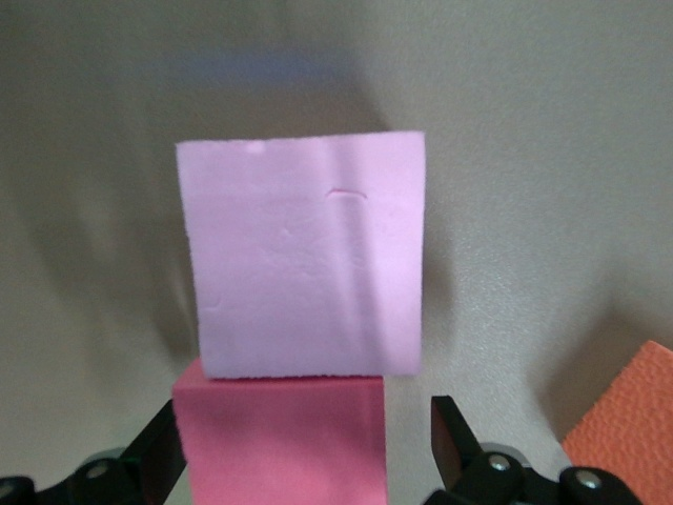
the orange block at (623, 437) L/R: right
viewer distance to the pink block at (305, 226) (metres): 0.101
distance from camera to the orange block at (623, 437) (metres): 0.149
